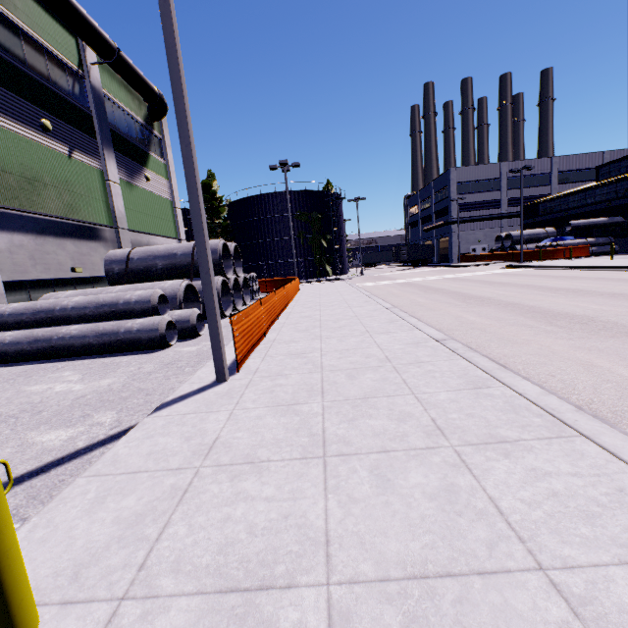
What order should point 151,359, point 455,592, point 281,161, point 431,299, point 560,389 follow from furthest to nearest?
point 281,161, point 431,299, point 151,359, point 560,389, point 455,592

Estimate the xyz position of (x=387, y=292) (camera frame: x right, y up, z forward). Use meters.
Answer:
(4.53, 1.31, 19.44)

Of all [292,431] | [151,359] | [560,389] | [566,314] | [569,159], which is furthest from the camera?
[569,159]

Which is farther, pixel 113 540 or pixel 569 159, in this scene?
pixel 569 159

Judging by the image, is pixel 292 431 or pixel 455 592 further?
pixel 292 431

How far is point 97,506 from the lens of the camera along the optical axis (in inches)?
107

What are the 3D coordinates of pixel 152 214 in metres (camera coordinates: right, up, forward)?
(-11.04, 6.81, 21.48)

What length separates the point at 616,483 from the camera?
2.41m

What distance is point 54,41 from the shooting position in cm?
1427

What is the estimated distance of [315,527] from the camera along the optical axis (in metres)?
2.28

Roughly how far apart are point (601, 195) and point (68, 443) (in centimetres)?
4915

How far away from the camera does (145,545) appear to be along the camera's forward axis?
228 centimetres

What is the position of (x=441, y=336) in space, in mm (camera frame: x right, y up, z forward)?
(2853, -496, 7051)

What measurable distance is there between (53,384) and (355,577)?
25.8ft

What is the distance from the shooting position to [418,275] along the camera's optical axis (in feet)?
109

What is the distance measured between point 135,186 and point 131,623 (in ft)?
75.0

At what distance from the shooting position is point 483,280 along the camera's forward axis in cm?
2130

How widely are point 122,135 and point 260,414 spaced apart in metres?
21.8

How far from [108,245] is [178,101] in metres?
14.7

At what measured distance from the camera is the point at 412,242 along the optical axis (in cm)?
7362

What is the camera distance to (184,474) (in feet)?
10.0

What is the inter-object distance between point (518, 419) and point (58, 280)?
16669mm

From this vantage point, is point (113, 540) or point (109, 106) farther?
point (109, 106)
